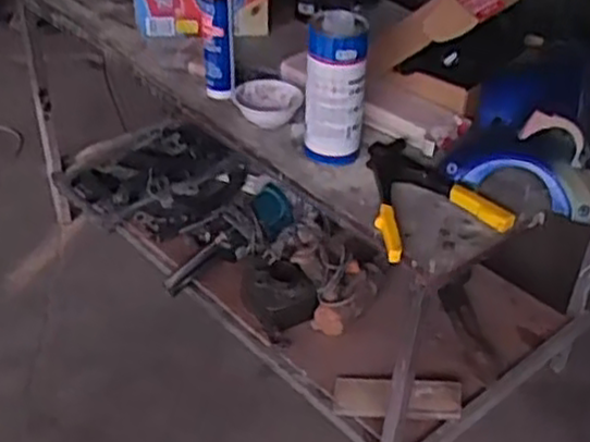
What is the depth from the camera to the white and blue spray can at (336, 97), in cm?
116.0
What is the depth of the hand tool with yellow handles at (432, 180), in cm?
115.0
